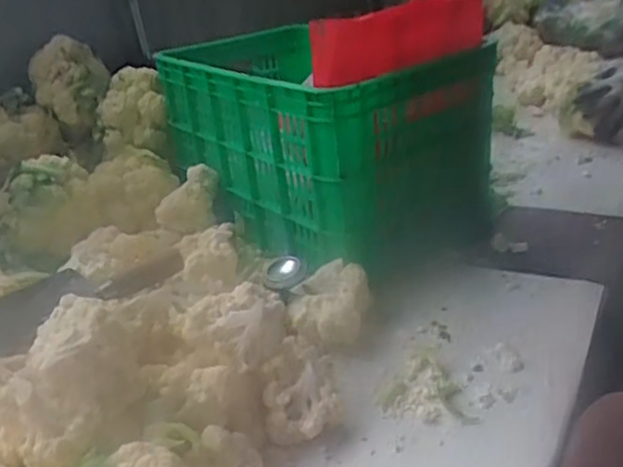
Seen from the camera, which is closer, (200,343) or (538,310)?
(200,343)

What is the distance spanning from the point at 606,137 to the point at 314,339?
86.0 centimetres

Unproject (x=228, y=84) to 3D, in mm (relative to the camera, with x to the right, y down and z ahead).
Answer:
(-120, -216, 911)

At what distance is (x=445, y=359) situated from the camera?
73.7 cm

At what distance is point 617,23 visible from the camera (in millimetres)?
1782

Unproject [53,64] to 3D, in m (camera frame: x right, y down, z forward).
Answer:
(-0.466, -0.305, 1.133)

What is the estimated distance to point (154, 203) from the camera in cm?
106.5

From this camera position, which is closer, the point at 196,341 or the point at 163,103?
the point at 196,341

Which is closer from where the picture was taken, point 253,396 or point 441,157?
point 253,396

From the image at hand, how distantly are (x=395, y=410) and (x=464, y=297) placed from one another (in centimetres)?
23.4

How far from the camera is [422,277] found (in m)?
0.916

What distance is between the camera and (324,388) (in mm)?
660

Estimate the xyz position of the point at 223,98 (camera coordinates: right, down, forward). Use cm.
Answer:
(-13.2, -20.3, 94.2)

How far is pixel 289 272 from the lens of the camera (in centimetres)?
85.4

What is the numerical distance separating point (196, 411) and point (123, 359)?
0.085 meters

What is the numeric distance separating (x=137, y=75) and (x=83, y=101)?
10.9 centimetres

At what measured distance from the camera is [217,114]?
98.2 centimetres

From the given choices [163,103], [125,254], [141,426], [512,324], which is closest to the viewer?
[141,426]

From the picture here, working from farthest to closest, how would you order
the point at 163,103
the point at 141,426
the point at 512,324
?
the point at 163,103
the point at 512,324
the point at 141,426

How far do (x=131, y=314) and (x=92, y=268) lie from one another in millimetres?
132

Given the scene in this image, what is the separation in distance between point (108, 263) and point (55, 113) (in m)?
0.504

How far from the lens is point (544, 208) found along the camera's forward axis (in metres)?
1.066

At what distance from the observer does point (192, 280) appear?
0.744m
